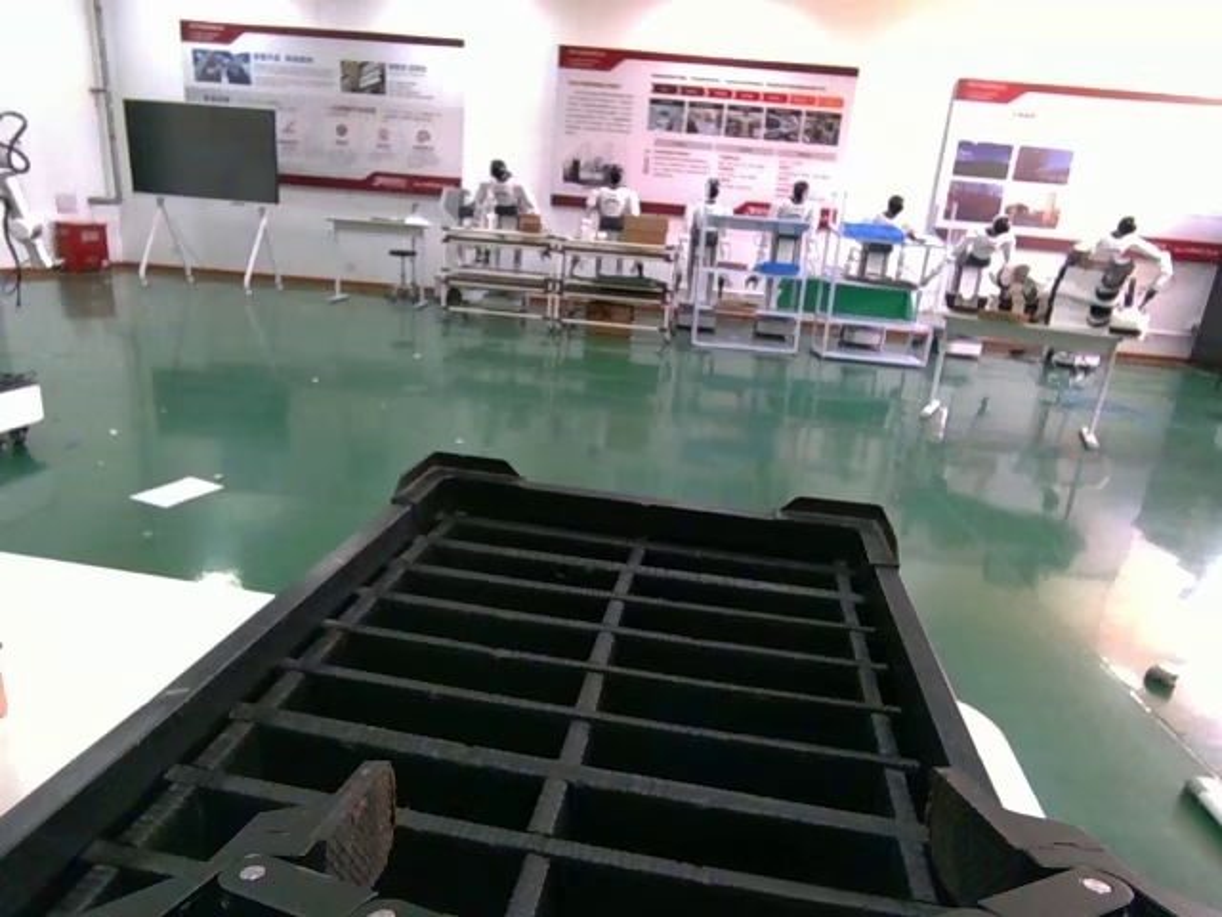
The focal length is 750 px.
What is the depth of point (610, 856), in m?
0.271
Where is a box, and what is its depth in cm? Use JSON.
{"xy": [83, 249], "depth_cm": 619.5}
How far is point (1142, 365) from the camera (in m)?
6.257
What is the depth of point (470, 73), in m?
6.092
